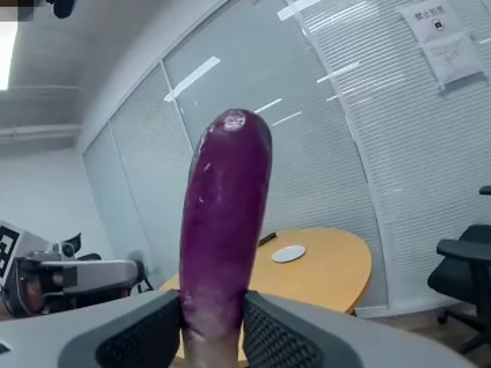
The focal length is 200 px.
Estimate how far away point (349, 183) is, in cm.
102.0
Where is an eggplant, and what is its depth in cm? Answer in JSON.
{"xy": [230, 173], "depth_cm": 10.2}
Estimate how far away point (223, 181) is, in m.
0.101
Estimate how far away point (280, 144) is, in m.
1.204
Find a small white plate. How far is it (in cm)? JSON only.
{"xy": [290, 252], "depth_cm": 89.3}
